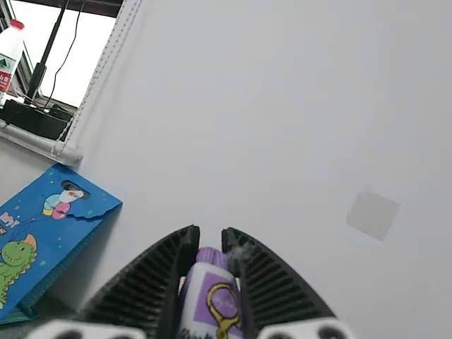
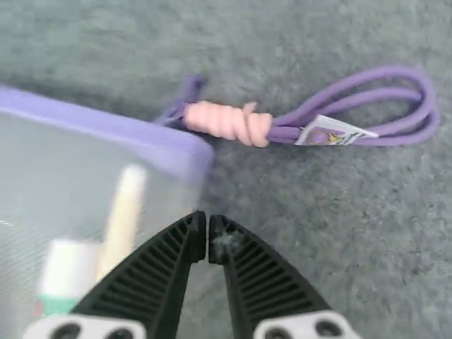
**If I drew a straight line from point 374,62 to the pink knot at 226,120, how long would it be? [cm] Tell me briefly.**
approx 9.7 cm

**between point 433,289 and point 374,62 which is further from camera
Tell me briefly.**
Farther: point 374,62

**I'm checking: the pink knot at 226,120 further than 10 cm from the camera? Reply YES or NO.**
YES

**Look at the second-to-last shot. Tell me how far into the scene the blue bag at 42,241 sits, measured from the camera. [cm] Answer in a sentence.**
Its depth is about 54.0 cm.

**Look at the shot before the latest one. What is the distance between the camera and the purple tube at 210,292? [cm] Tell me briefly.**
Close to 9.9 cm.

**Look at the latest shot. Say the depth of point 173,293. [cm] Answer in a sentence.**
That's 9.1 cm.

